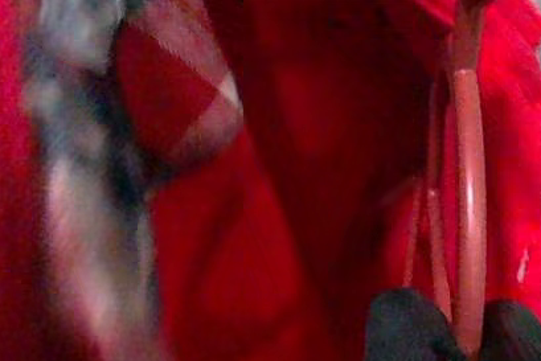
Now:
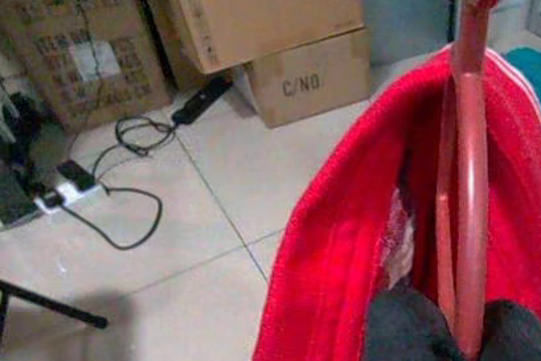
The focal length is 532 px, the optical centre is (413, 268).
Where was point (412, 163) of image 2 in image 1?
moved
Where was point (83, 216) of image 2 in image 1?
out of view
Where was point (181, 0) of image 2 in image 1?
out of view
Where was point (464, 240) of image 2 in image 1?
moved
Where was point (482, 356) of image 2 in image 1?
on the gripper
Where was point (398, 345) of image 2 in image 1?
on the gripper
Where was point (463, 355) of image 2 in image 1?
on the gripper
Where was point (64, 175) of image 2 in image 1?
out of view
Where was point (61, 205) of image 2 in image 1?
out of view
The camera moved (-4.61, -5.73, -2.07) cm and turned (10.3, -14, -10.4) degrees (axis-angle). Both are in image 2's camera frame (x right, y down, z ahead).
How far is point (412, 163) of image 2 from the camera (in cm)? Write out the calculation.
In image 1: it moved, so can't triangulate
Depth ≈ 13.1 cm
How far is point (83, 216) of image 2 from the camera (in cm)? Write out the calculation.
In image 1: out of view, so can't triangulate
Depth ≈ 126.3 cm
